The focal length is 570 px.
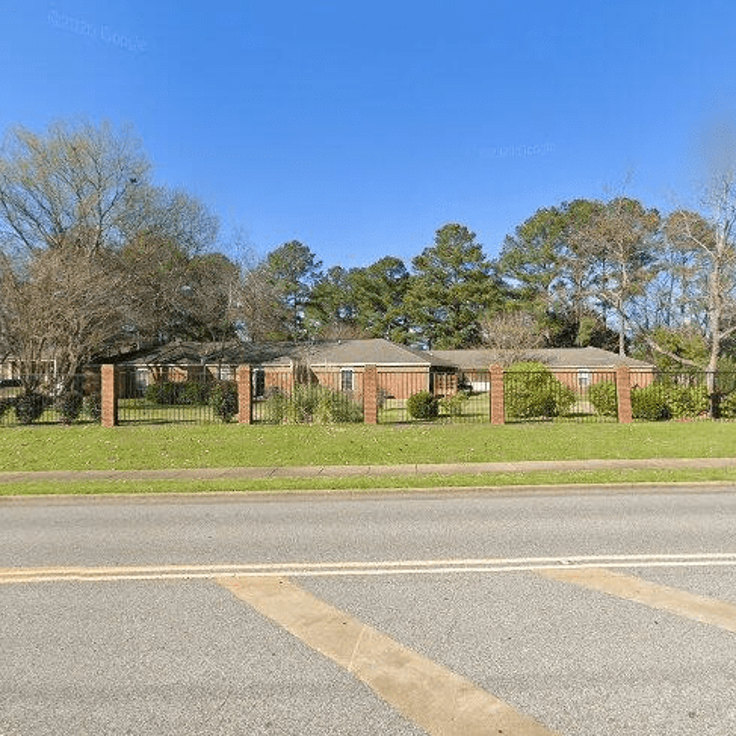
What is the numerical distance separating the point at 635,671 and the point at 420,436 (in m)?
12.6

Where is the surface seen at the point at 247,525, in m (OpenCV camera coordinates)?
(-1.56, 2.04, 7.54)

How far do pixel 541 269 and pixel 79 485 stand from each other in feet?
185

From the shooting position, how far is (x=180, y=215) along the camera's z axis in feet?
130

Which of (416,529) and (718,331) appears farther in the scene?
(718,331)

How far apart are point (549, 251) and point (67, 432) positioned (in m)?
51.3

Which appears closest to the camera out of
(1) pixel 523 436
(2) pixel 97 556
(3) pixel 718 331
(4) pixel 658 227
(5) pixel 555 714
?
(5) pixel 555 714

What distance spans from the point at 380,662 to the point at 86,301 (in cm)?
2849

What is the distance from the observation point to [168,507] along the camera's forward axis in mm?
8918

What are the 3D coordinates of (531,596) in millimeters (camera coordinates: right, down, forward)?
(1364, 1903, 4659)

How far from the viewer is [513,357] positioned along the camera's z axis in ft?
144

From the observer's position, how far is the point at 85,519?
818 cm

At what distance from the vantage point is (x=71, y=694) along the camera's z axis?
3424mm

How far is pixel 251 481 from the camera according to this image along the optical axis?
10384 millimetres

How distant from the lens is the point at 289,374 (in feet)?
129

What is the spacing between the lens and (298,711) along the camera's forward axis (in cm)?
313

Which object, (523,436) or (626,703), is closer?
(626,703)

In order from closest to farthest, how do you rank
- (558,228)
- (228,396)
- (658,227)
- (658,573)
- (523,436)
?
(658,573)
(523,436)
(228,396)
(658,227)
(558,228)

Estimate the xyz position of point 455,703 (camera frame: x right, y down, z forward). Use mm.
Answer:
(489, 1861, 3122)

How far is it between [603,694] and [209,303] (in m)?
39.3

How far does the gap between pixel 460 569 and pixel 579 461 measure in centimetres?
736

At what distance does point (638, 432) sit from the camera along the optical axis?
52.6 feet
